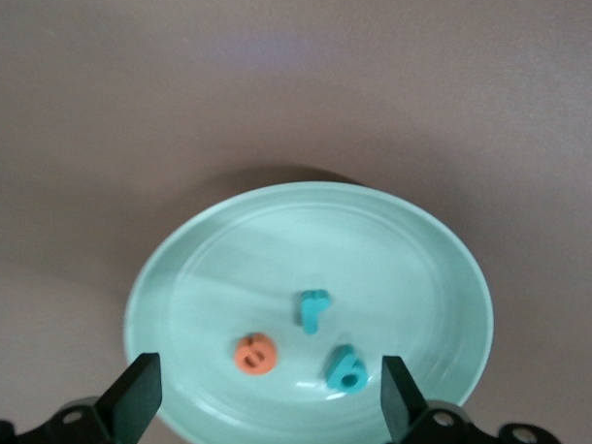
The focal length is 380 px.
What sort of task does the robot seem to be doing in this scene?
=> Picking or placing small pieces
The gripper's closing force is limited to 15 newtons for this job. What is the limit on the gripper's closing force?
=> The closing force is limited to 15 newtons.
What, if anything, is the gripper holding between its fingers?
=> Nothing
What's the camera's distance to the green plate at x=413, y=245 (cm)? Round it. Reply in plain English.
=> Relative to the camera, the green plate at x=413, y=245 sits at a depth of 20 cm.
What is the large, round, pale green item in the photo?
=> A plate
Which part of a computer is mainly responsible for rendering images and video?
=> The graphics processing unit, or GPU, is mainly responsible for rendering images and video.
